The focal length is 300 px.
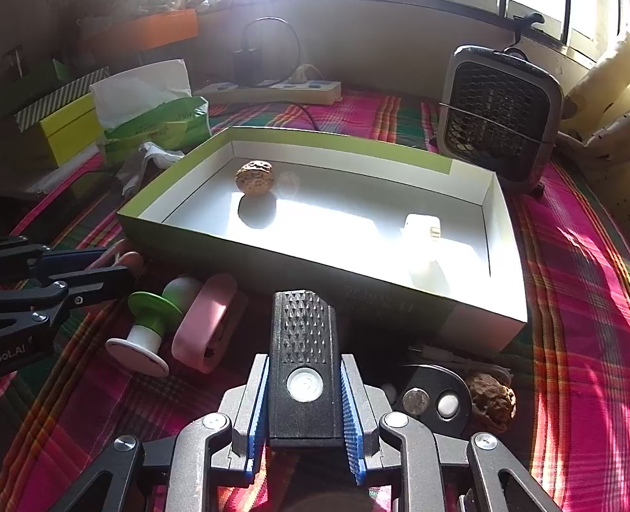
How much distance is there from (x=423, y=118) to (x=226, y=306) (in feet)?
1.336

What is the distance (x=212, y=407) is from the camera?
118 mm

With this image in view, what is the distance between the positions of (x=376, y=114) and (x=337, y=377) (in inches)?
15.25

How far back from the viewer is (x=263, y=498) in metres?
0.090

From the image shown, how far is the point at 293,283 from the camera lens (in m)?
0.146

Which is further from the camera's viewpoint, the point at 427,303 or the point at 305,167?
the point at 305,167

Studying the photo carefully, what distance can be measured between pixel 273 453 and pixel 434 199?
0.695ft

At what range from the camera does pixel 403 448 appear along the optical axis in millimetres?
64

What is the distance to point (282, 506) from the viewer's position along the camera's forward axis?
3.45 inches

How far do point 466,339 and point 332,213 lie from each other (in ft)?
0.415

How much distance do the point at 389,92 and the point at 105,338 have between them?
0.581m

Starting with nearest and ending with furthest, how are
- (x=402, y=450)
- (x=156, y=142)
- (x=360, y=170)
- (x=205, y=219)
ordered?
(x=402, y=450) → (x=205, y=219) → (x=360, y=170) → (x=156, y=142)

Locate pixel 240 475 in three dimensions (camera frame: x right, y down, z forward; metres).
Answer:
(-0.018, 0.055, 0.059)

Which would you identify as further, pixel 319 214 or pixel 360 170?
pixel 360 170

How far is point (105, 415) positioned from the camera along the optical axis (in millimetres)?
109

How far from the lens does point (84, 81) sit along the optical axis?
356 mm

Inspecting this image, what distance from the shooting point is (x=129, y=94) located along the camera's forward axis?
267mm

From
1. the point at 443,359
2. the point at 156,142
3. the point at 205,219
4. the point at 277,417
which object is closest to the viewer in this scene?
the point at 277,417

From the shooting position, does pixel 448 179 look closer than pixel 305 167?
Yes

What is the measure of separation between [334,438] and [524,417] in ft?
0.343

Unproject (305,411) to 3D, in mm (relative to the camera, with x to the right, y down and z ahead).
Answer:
(-3, 53, 93)

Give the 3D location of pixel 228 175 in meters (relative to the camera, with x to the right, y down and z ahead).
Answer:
(-0.076, -0.074, 0.257)

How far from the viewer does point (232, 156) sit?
0.918ft
